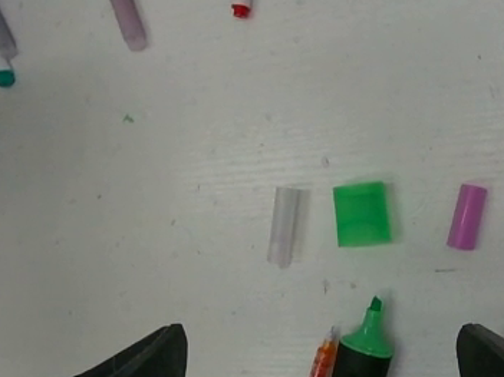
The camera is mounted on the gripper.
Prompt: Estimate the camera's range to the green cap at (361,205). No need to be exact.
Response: About 28 cm

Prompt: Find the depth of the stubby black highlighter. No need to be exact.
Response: About 28 cm

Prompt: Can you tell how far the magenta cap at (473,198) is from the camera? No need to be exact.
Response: About 26 cm

